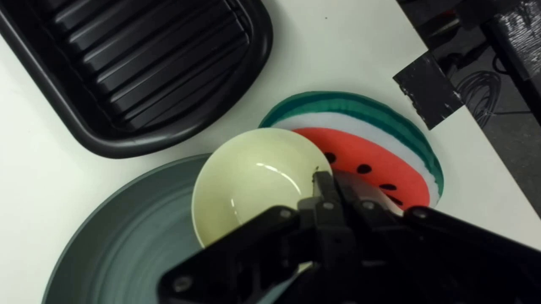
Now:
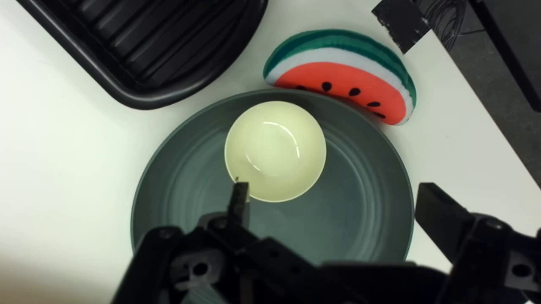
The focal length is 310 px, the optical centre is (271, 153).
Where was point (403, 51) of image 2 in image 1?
[429, 126]
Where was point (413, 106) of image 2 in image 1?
[439, 195]
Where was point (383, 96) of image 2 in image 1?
[401, 179]
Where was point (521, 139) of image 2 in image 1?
out of view
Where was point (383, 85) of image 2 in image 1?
[400, 165]
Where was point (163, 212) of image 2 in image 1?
[114, 284]
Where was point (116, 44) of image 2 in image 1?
[97, 82]
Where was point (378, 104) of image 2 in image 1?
[394, 187]
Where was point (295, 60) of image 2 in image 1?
[293, 122]
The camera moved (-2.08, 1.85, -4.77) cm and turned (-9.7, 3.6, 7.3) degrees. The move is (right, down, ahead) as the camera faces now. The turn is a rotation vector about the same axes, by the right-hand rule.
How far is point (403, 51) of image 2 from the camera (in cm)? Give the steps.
Match in image 1: (429, 126)
Lens distortion: small
Without the rotation = (429, 126) rotated by (9.7, -3.6, -7.3) degrees = (402, 54)
Parallax in y = 54 − 51 = 3 px, too small to triangulate
Estimated depth ≈ 28.2 cm
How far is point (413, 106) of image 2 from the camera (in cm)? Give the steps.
Match in image 1: (439, 195)
Lens distortion: small
Without the rotation = (439, 195) rotated by (9.7, -3.6, -7.3) degrees = (415, 122)
Parallax in y = 122 − 106 = 16 px
Pixels from centre = 122 − 153 = -31 px
Depth = (focal length × move down − pixels from centre × move ahead) / parallax = (310 × 1.85 − (-31) × (-4.77)) / 16 = (573.5 − 147.87) / 16 = 425.63 / 16 = 26.6 cm
